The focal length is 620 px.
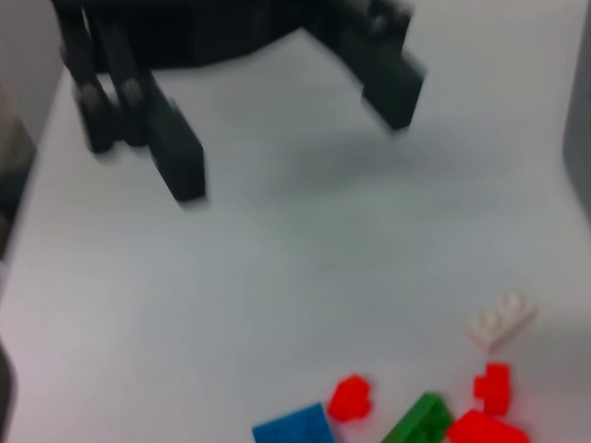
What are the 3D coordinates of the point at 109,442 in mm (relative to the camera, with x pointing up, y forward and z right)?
(-101, 287, -85)

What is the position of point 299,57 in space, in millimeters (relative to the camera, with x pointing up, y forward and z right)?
(127, 484, 3)

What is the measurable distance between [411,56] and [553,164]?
147mm

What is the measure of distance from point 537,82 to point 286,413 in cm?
28.3

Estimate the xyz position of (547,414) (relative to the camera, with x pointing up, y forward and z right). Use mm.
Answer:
(-83, 266, 108)

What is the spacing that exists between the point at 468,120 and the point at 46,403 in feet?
0.973

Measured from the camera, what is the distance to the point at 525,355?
28.6cm

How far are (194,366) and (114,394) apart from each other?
0.130ft

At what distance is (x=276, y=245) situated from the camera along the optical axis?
354 mm

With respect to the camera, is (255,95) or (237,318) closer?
(237,318)

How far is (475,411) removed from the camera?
10.29 inches

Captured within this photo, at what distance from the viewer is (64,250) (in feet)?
1.232

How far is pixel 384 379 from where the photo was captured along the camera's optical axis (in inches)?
11.34

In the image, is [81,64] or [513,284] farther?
[513,284]

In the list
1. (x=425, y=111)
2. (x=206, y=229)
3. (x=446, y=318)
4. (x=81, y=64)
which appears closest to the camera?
(x=81, y=64)

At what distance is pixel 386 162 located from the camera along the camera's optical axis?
388mm

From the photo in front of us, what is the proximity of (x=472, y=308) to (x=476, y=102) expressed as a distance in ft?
0.552

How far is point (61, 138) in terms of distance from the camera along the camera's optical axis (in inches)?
17.84

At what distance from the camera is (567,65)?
43.0 cm

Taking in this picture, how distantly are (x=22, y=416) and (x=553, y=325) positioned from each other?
25.7cm

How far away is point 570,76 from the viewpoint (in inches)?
16.57

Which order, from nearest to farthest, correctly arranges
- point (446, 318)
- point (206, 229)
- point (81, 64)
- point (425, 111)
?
point (81, 64)
point (446, 318)
point (206, 229)
point (425, 111)

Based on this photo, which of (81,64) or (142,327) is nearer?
(81,64)
